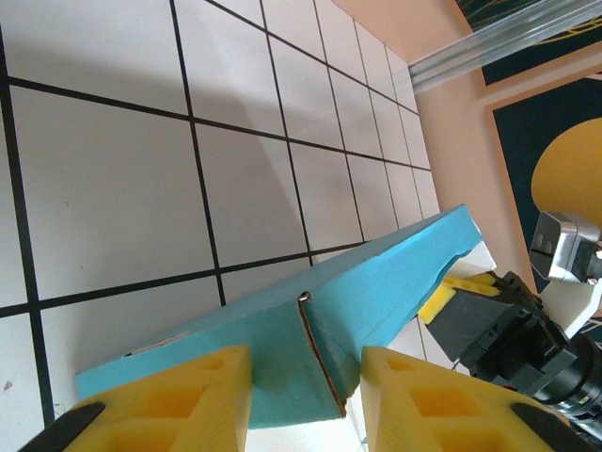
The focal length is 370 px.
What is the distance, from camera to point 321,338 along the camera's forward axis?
0.09 metres

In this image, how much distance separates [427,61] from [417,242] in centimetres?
59.5

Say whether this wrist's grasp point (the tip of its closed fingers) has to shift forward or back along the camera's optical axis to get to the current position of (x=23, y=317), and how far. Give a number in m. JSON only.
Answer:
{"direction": "forward", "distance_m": 0.057}

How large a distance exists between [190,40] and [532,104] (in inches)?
21.90

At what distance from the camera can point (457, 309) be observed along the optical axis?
0.26 meters

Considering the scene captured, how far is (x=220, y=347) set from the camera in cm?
10.0

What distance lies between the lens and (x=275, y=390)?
0.298 feet

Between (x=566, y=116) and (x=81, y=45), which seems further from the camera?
(x=566, y=116)

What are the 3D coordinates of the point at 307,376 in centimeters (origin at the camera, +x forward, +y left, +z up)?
(8.6, -0.2, -3.4)

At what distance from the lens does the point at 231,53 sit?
0.28 m

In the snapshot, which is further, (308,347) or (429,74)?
(429,74)

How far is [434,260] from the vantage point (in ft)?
0.53

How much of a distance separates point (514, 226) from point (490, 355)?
1.373 feet

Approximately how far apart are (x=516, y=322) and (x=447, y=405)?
0.21 metres

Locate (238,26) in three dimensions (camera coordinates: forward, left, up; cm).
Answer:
(29.8, 4.9, 16.2)

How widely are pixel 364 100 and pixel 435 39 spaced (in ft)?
0.74

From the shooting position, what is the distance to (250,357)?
0.09m

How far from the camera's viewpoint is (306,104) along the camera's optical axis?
357 mm

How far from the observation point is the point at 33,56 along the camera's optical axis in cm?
17.3

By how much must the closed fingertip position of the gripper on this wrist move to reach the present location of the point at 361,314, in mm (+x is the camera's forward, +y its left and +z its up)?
(11, -16, 10)

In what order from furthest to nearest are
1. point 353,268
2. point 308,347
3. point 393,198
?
point 393,198
point 353,268
point 308,347

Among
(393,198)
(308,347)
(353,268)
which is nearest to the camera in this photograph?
(308,347)

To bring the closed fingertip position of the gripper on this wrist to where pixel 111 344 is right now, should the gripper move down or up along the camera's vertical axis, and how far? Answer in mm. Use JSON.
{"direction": "down", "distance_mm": 21}

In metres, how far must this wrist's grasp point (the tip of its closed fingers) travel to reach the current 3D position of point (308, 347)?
0.01

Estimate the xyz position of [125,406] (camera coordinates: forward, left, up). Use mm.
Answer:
(63, 30, -31)

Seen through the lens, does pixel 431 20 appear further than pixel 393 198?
Yes
